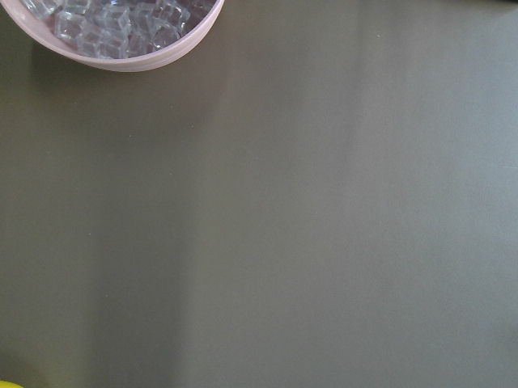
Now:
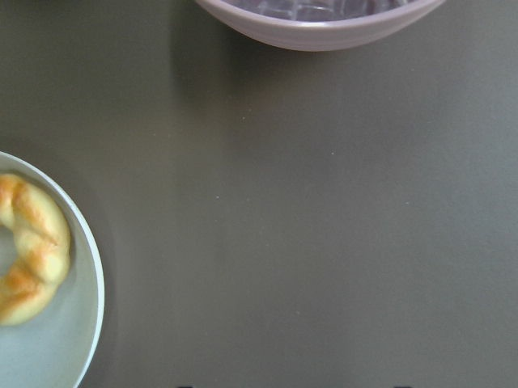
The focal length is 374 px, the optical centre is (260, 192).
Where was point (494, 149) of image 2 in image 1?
[246, 152]
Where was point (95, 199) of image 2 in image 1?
out of view
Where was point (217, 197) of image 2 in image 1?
[60, 158]
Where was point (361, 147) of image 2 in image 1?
[164, 138]
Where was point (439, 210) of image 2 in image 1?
[207, 186]
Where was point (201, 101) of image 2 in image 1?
[59, 90]
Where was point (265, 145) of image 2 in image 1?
[99, 127]
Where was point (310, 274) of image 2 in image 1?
[118, 218]
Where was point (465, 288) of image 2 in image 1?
[215, 237]
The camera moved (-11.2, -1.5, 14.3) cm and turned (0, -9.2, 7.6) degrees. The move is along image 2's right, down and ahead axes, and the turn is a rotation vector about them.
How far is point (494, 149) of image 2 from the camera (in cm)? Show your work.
Same point in image 1: (246, 152)
Lens distortion: small
Without the rotation = (246, 152) rotated by (0, 9.2, -7.6) degrees = (301, 150)
Parallax in x = 301 − 494 = -193 px
Pixels from centre = 301 − 260 = 41 px
Depth = (focal length × move right − pixels from centre × move ahead) / parallax = (374 × (-11.2) − 41 × 14.3) / (-193) = (-4188.8 − 586.3) / (-193) = -4775.1 / (-193) = 24.7 cm
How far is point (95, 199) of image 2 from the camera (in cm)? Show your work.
Same point in image 1: out of view, so can't triangulate
Depth ≈ 28.0 cm
